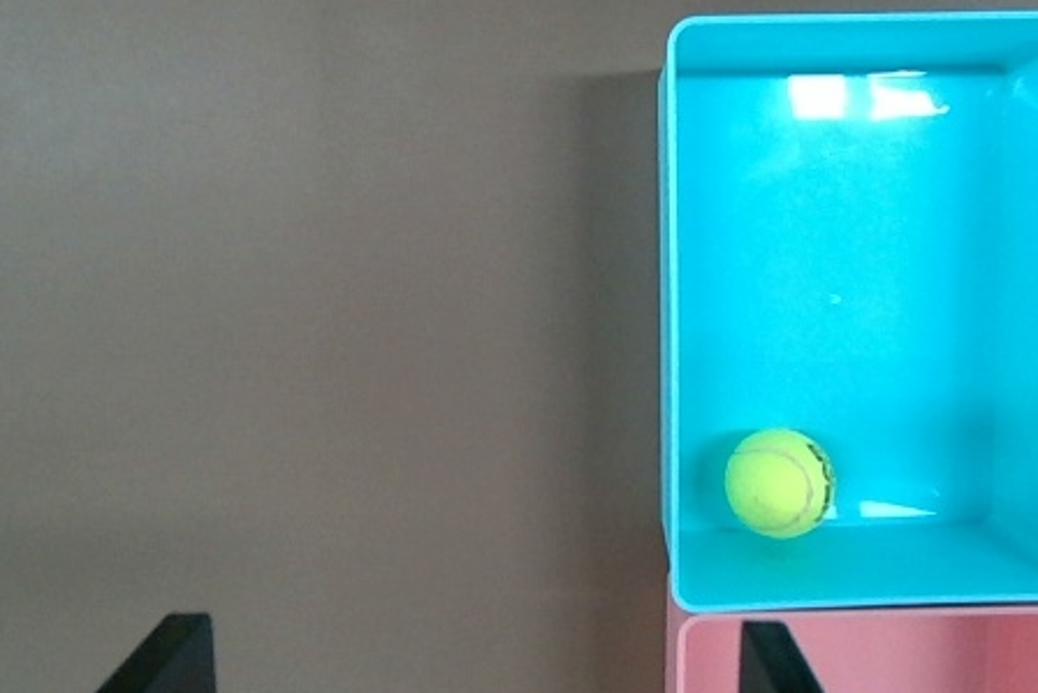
Query: What width must the gripper clear to close on the yellow-green tennis ball in inches? Number only.
Result: 2.5
Query: How far is the yellow-green tennis ball seen at <781, 483> to the pink bin seen at <988, 682> in inches? Number only.
Result: 9.1
Query: Along the viewing direction, how far away is the yellow-green tennis ball in inches? Number only.
Result: 21.0
